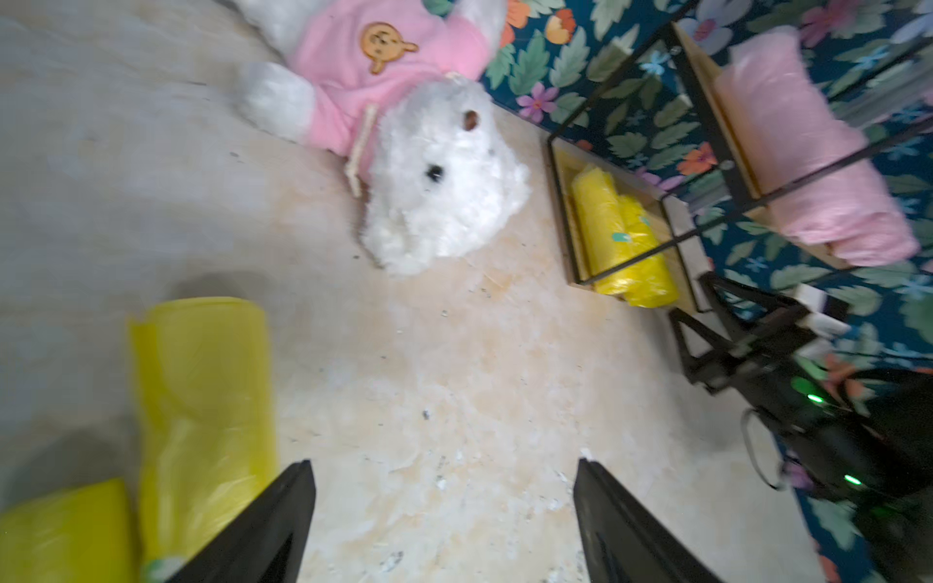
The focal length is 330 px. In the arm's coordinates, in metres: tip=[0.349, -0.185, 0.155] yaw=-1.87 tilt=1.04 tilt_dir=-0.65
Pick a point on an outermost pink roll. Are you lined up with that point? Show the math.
Outermost pink roll: at (772, 124)
Spot straight below the gripper: (335, 474)
Error right in the image ≈ 0.250 m
Error up in the image ≈ 0.228 m
Image right, in the arm's axes = (cos(yaw), sin(yaw)) = (cos(-1.87), sin(-1.87)) = (-0.295, -0.956)
Image up, in the arm's axes = (-sin(yaw), cos(yaw)) = (0.956, -0.295)
Move = error right · image right + error up · image up = 0.250 · (-0.295, -0.956) + 0.228 · (0.956, -0.295) = (0.144, -0.306) m
New position = tip + move = (0.349, -0.185) + (0.144, -0.306) = (0.493, -0.491) m
Length of the move = √(0.144² + (-0.306)²) = 0.338 m
Lined up (within 0.02 m)? 0.338 ≥ 0.02, so no
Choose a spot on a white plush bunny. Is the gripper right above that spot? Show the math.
White plush bunny: at (387, 65)
Spot straight below the gripper: (335, 474)
Error right in the image ≈ -0.024 m (measured in the arm's xy plane; from this camera angle, the point appears right of the landing spot)
Error up in the image ≈ 0.241 m
Image right, in the arm's axes = (cos(yaw), sin(yaw)) = (cos(-1.87), sin(-1.87)) = (-0.295, -0.956)
Image up, in the arm's axes = (-sin(yaw), cos(yaw)) = (0.956, -0.295)
Move = error right · image right + error up · image up = -0.024 · (-0.295, -0.956) + 0.241 · (0.956, -0.295) = (0.237, -0.048) m
New position = tip + move = (0.349, -0.185) + (0.237, -0.048) = (0.586, -0.233) m
Length of the move = √(0.237² + (-0.048)²) = 0.242 m
Lined up (within 0.02 m)? 0.242 ≥ 0.02, so no
